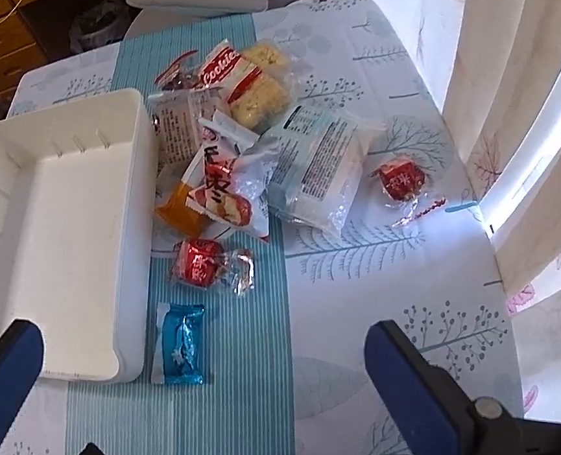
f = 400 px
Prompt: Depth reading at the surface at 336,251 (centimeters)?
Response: In camera coordinates, the surface at 336,251 has a depth of 40.9 centimetres.

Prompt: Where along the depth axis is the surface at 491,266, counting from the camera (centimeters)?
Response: The range from the camera to the surface at 491,266 is 38.9 centimetres.

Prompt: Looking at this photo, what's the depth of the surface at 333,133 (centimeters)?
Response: In this image, the depth of the surface at 333,133 is roughly 42.1 centimetres.

